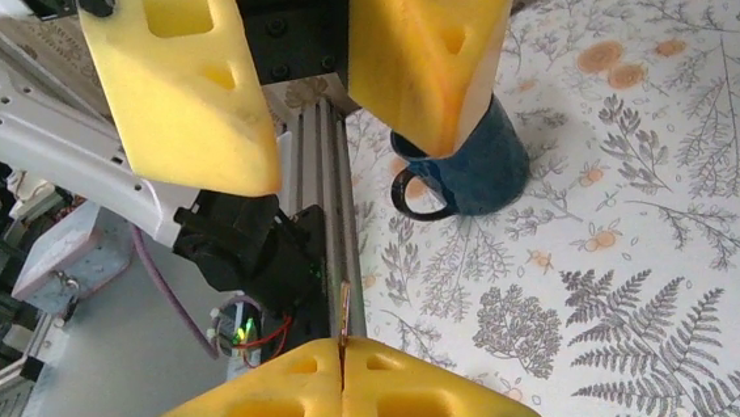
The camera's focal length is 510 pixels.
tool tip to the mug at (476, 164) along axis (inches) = 10.9
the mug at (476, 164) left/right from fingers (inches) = right: 4.2
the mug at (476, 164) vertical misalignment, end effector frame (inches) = down: 3.4
